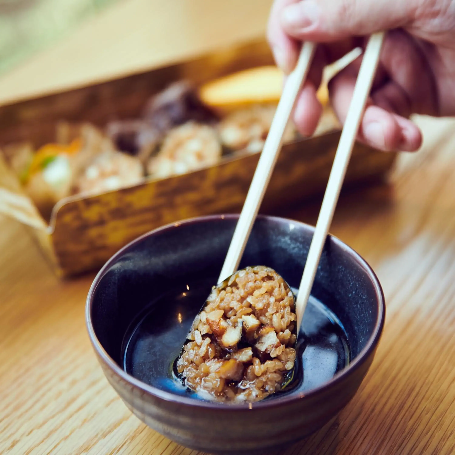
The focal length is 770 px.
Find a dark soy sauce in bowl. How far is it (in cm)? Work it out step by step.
Pixel: (175, 326)
Edge pixels: (124, 337), (348, 346)
Apparent span = √((348 - 124)² + (346 - 337)²) = 224 px
Actual span ≈ 8.9 cm
Depth = focal length × actual span / apparent span = 770 × 8.9 / 224 = 30.6 cm
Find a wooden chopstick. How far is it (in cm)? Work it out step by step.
Pixel: (339, 168)
Edge pixels: (298, 332), (380, 32)
Apparent span = √((380 - 298)² + (332 - 32)²) = 311 px
Actual span ≈ 12.3 cm
Depth = focal length × actual span / apparent span = 770 × 12.3 / 311 = 30.5 cm
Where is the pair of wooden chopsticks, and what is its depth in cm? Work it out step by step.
Pixel: (334, 173)
Edge pixels: (298, 332), (375, 34)
Apparent span = √((375 - 298)² + (332 - 34)²) = 308 px
Actual span ≈ 12.5 cm
Depth = focal length × actual span / apparent span = 770 × 12.5 / 308 = 31.2 cm
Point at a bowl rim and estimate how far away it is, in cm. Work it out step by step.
Pixel: (254, 405)
Edge pixels: (88, 327), (383, 321)
Apparent span = √((383 - 88)² + (327 - 321)²) = 295 px
Actual span ≈ 9.8 cm
Depth = focal length × actual span / apparent span = 770 × 9.8 / 295 = 25.6 cm
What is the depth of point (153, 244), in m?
0.316
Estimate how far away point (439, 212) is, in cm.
41.4
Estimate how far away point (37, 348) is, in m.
0.346
